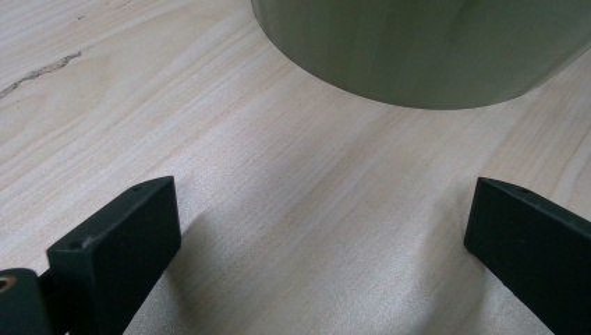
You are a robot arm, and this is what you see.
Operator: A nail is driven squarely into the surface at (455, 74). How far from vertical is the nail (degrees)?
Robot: 85°
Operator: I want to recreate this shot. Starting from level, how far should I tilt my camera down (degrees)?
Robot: 63°
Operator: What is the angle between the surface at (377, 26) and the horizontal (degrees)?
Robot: 86°
